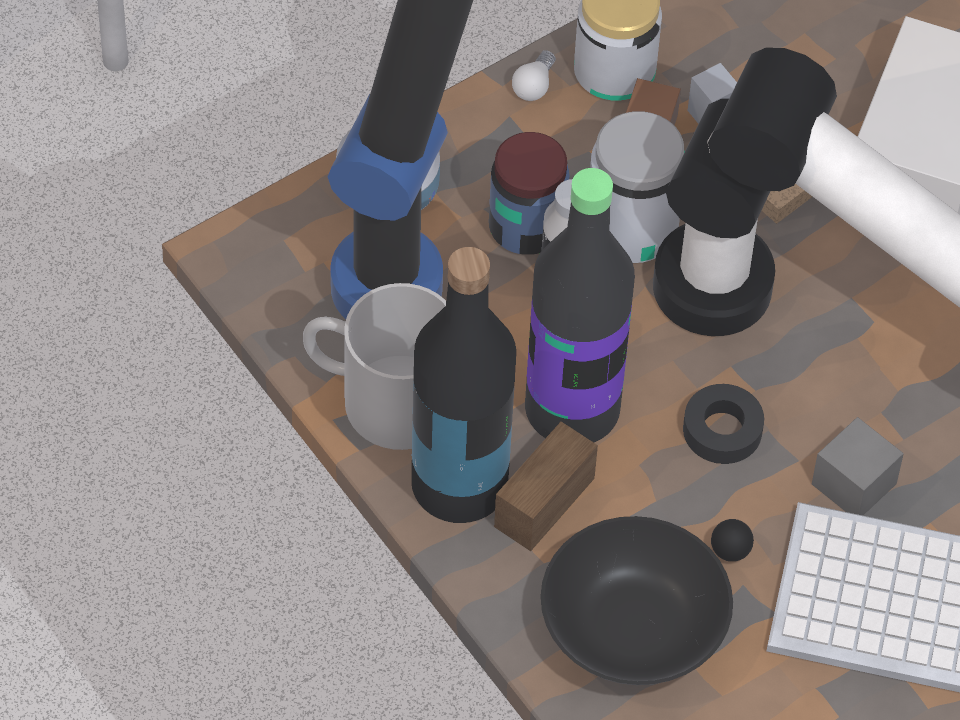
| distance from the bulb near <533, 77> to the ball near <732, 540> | 47 cm |
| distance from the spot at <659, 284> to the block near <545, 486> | 22 cm |
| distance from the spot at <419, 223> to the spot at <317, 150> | 114 cm |
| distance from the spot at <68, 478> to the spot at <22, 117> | 46 cm |
